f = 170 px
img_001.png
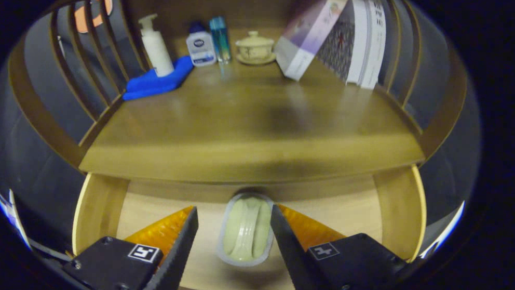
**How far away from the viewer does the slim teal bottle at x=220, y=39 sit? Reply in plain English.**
I'd estimate 29.3 cm.

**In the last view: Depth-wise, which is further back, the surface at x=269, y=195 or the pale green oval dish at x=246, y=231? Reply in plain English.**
That's the surface at x=269, y=195.

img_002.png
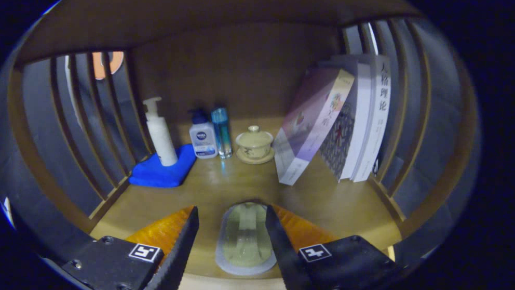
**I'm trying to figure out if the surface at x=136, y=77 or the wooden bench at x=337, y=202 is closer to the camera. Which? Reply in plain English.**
The wooden bench at x=337, y=202 is closer to the camera.

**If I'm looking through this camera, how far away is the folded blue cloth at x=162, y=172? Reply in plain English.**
I'd estimate 31.4 cm.

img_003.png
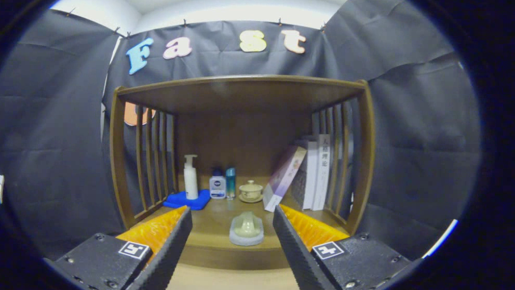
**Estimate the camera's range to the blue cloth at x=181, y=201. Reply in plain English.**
That's 48.6 cm.

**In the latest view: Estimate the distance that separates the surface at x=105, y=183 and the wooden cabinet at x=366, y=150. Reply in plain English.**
Roughly 146.4 cm in a straight line.

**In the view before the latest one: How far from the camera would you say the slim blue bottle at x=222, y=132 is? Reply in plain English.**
Close to 38.4 cm.

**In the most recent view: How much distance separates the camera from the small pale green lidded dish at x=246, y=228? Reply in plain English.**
About 31.6 cm from the camera.

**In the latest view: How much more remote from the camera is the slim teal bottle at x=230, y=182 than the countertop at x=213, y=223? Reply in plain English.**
The gap is 20.7 cm.

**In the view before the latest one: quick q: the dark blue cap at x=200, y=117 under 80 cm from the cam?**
Yes.

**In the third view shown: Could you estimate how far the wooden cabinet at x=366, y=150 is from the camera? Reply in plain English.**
29.5 cm from the camera.

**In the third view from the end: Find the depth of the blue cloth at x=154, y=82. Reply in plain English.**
Looks like 26.3 cm.

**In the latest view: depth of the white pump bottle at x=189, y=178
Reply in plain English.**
Approximately 54.7 cm.

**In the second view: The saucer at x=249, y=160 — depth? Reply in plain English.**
About 37.1 cm from the camera.

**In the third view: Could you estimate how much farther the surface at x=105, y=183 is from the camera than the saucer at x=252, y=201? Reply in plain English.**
Estimated 24.2 cm.

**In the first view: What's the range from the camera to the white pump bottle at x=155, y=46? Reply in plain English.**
The camera is 24.3 cm from the white pump bottle at x=155, y=46.

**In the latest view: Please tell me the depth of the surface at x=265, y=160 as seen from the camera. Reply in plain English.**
64.9 cm or so.

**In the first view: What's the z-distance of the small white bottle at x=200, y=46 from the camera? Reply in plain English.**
It's roughly 29.8 cm from the lens.

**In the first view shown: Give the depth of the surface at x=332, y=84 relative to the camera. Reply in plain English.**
Maybe 27.3 cm.

